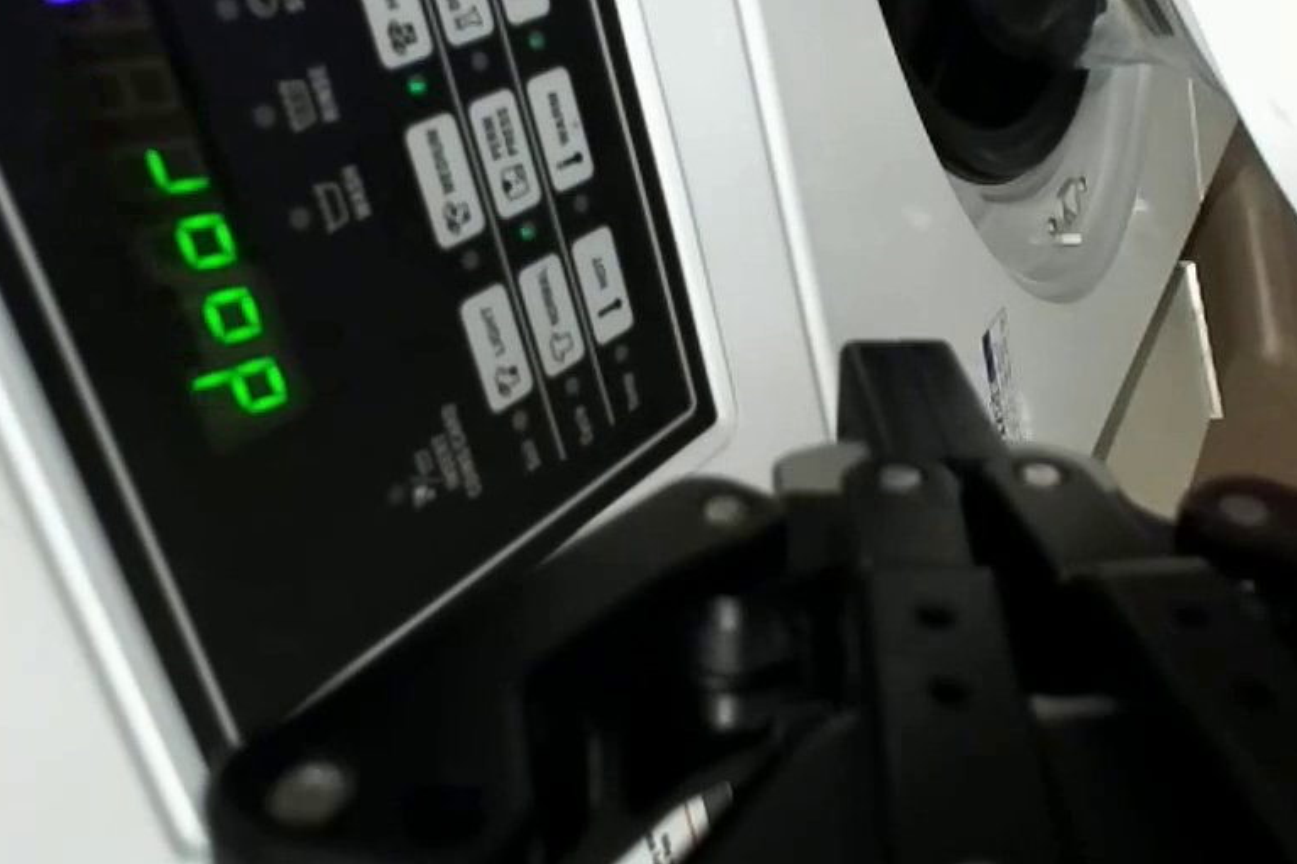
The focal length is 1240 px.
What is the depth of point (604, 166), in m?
0.261
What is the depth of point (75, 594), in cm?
18.5
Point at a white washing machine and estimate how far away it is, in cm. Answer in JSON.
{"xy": [271, 178], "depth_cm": 20.4}
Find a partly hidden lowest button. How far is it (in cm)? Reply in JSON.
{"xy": [489, 313], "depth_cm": 23.9}
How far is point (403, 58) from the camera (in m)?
0.222
